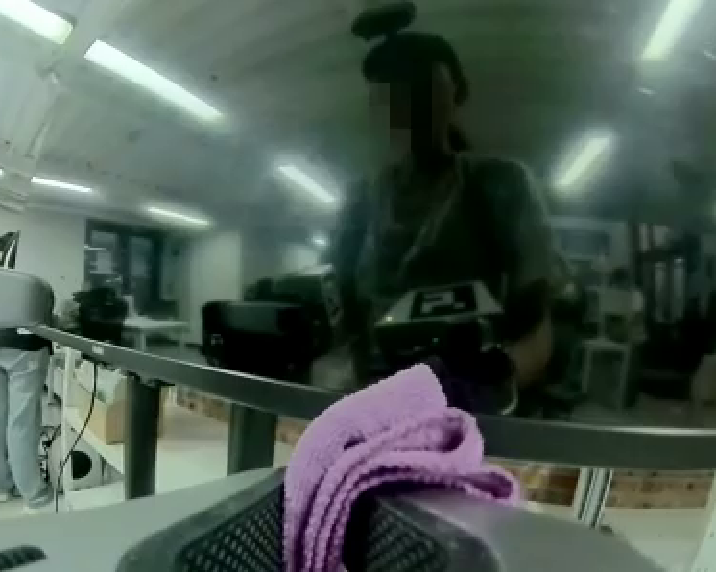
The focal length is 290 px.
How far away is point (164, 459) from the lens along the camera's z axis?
774 millimetres

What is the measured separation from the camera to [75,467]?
0.864 meters

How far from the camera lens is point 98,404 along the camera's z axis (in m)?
0.676

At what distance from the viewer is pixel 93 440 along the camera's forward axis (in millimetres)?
649

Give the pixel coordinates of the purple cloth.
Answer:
(356, 482)

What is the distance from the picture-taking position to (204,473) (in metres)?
0.758

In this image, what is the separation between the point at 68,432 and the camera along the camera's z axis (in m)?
0.788

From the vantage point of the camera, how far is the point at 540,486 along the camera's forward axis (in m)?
0.797
